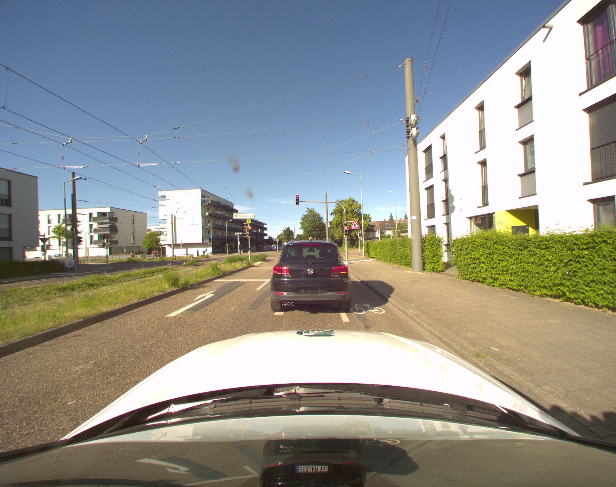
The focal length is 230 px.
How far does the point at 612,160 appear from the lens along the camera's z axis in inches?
268

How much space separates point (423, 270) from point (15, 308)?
569 inches

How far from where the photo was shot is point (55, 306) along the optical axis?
6784 mm

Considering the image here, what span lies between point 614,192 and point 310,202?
16019 millimetres

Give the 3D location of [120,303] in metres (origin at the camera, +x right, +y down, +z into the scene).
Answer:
(-4.87, 1.54, 5.85)

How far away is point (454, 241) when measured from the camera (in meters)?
8.29

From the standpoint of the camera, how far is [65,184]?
21.8 metres

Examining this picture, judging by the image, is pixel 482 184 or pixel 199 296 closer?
pixel 199 296

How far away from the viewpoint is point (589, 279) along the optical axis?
4417 mm

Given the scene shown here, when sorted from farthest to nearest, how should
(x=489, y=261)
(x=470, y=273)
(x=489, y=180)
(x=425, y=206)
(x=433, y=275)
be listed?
(x=425, y=206) → (x=489, y=180) → (x=433, y=275) → (x=470, y=273) → (x=489, y=261)

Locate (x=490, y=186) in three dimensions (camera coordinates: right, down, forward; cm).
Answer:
(861, -268, 1115)

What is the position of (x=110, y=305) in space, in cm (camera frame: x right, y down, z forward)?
(-478, 148, 545)

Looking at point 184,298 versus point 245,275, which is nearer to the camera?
point 184,298

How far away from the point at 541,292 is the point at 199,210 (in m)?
61.8

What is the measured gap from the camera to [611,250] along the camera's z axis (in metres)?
4.06

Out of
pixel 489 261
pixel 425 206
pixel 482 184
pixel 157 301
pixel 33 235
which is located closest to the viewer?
pixel 157 301

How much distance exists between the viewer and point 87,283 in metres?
9.92

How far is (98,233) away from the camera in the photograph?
58.2 metres

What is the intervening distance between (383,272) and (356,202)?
4220cm

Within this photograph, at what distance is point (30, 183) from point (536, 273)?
119 feet

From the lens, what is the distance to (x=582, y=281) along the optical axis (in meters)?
4.49

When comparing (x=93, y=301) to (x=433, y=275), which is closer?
(x=93, y=301)

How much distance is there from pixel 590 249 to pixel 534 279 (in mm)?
1406
